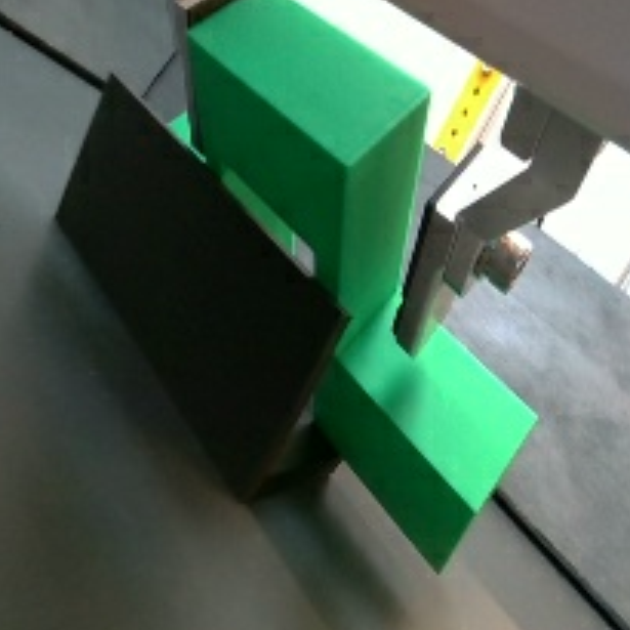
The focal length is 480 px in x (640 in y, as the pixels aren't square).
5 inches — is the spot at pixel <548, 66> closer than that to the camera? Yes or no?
Yes
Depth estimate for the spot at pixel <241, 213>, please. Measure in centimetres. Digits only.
14
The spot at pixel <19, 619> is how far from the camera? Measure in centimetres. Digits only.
7
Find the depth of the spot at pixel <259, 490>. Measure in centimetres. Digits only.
14
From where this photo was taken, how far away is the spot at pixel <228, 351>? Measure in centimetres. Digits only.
14
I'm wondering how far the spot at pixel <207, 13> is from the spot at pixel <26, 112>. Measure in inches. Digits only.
6
